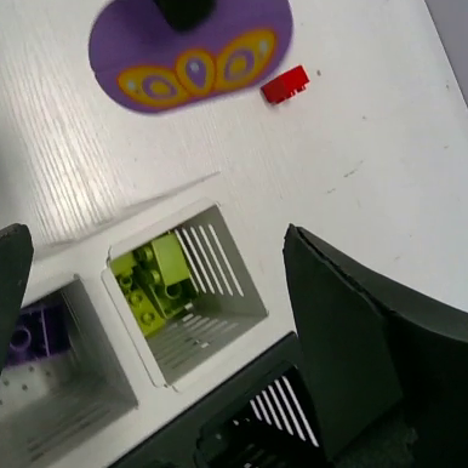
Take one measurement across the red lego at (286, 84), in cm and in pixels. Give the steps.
Real size ≈ 4.4 cm
Endpoints: (264, 96), (306, 75)
Apparent size = √((306 − 264)² + (96 − 75)²) = 47 px
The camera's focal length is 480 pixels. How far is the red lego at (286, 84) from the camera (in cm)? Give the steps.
Distance = focal length × real size ÷ apparent size = 480 × 4.4 ÷ 47 = 44.9 cm
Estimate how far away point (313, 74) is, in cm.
50.5
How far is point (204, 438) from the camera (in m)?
0.253
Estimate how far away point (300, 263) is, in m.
0.133
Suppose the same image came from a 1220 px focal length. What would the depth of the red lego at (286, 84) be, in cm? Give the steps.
Distance = focal length × real size ÷ apparent size = 1220 × 4.4 ÷ 47 = 114.2 cm
